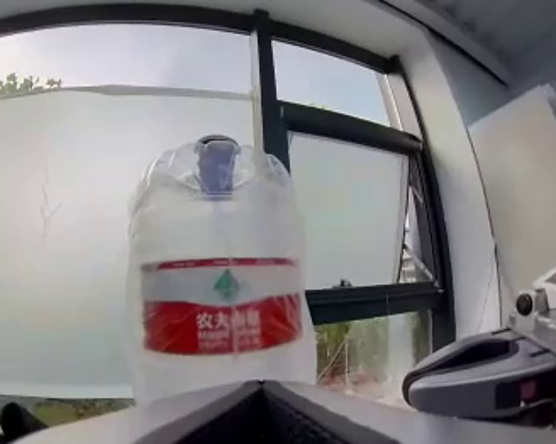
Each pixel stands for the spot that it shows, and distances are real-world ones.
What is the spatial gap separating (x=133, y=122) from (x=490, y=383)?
1.220 m

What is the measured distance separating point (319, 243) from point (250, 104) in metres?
0.711

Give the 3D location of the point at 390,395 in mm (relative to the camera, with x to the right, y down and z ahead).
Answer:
(622, 911, 1119)

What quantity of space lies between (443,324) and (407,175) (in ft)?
2.791

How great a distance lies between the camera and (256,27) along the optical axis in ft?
3.971

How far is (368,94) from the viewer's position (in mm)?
1522

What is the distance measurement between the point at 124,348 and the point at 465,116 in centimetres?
187.8

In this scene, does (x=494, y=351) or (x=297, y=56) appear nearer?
(x=494, y=351)

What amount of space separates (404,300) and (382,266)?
231mm

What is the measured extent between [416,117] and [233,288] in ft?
5.300

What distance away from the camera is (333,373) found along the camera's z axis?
1028 mm

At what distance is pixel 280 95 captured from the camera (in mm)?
1236

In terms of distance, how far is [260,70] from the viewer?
3.661 feet

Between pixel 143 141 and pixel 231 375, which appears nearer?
pixel 231 375

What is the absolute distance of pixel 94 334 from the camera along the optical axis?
70.2 centimetres

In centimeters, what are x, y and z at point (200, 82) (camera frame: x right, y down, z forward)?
(-34.5, -65.5, 110.2)

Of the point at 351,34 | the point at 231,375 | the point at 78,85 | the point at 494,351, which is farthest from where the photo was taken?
the point at 351,34

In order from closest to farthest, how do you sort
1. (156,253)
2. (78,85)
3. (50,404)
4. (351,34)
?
(156,253) → (50,404) → (78,85) → (351,34)

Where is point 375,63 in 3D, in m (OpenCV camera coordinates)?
(0.652, -1.078, 1.573)

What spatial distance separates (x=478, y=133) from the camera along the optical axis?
1.078 metres

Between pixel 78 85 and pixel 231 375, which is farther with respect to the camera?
pixel 78 85

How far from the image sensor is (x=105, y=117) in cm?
91.8

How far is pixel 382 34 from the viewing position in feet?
4.639
